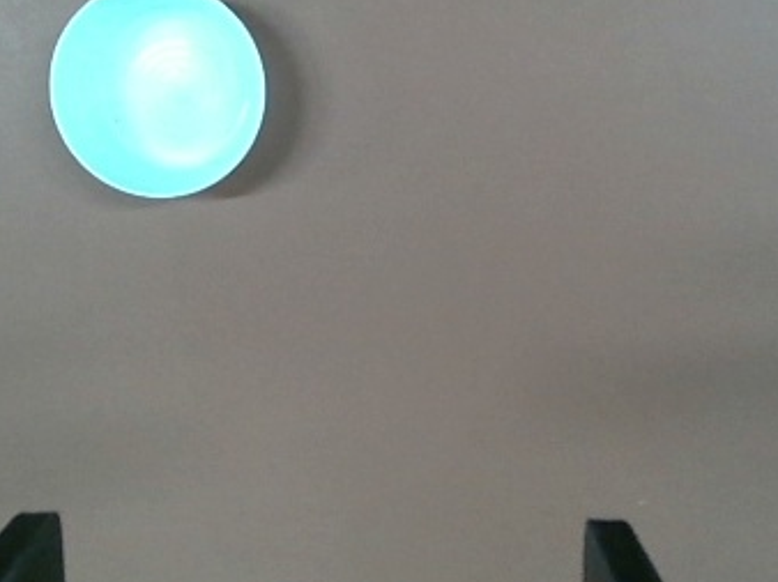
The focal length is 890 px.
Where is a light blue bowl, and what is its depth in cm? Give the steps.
Pixel: (155, 90)
Edge pixels: (49, 89), (265, 89)
Apparent size = 265 - 49 = 216 px
True size ~ 12.1 cm
Distance from the camera = focal length * true size / apparent size = 890 * 12.1 / 216 = 49.9 cm
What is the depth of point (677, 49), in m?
0.52
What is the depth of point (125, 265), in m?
0.55
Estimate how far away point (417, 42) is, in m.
0.52
